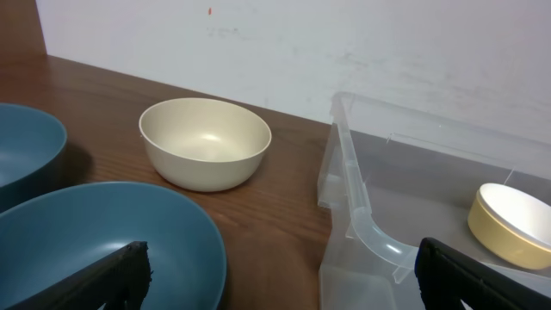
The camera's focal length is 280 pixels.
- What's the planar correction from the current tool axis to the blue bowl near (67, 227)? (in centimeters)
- Left: 18.2 centimeters, down: 9.0 centimeters
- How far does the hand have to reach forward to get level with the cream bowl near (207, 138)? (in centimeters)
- Roughly 33.5 centimeters
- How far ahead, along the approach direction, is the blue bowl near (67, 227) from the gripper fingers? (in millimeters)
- Roughly 117 millimeters
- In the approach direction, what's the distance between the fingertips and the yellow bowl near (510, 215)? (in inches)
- Roughly 8.5 inches
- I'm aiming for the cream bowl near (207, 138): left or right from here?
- Left
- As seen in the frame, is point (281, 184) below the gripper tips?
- No
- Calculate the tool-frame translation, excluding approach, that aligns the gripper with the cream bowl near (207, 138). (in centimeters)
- Left: 10.9 centimeters, down: 9.6 centimeters
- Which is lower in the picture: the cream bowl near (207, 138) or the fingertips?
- The fingertips
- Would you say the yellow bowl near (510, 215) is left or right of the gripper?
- Right
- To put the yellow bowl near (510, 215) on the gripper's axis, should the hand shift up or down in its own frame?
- Down
